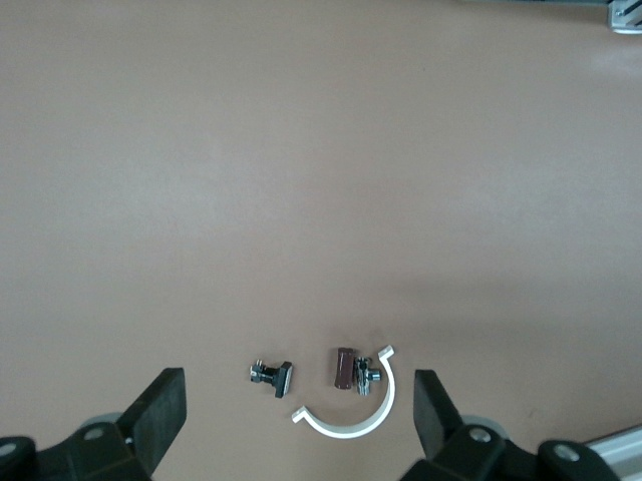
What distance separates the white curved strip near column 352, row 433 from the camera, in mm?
628

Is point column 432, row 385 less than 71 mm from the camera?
nope

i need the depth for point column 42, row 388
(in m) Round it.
0.62

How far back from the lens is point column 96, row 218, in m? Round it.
0.62

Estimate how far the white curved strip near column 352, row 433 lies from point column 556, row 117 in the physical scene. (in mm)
618

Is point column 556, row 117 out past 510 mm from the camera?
yep

